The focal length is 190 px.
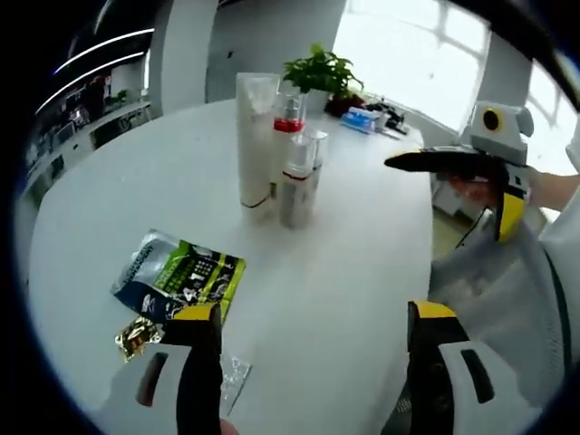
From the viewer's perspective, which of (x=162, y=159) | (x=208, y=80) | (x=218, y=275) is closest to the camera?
(x=218, y=275)

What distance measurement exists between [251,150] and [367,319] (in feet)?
0.71

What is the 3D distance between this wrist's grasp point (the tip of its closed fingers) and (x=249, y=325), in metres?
0.08

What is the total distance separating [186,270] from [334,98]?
1.01 meters

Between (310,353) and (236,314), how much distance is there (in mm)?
81

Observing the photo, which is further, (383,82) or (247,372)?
(383,82)

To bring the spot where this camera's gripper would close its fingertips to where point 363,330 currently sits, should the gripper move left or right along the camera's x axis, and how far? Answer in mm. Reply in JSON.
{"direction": "right", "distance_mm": 60}

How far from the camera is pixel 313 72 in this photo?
702mm

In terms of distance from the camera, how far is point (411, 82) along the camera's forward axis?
4.689 feet

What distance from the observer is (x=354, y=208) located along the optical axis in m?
0.32

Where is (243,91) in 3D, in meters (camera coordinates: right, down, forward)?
(-0.057, -0.114, 0.131)

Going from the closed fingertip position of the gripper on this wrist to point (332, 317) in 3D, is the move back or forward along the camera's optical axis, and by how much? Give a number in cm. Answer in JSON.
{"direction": "forward", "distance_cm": 5.7}

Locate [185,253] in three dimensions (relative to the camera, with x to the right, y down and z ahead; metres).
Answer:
(-0.151, 0.036, 0.197)

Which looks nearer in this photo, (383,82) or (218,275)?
(218,275)

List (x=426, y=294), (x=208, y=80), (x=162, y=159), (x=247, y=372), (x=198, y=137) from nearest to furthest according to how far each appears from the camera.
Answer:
1. (x=247, y=372)
2. (x=426, y=294)
3. (x=162, y=159)
4. (x=198, y=137)
5. (x=208, y=80)

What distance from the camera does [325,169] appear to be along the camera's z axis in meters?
0.40

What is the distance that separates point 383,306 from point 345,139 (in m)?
0.56

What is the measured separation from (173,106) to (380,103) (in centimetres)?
242.2

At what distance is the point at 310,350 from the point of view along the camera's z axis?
6.04 inches

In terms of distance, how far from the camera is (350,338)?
16.7 centimetres

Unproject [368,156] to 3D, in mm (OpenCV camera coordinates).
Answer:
(173, -196, 520)

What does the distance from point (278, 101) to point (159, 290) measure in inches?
9.81

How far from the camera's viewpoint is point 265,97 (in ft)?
0.50

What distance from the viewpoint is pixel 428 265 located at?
0.25m

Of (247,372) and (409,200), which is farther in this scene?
(409,200)

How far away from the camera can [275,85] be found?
158 mm

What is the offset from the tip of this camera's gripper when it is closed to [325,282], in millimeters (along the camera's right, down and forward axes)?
(21, 16, 87)
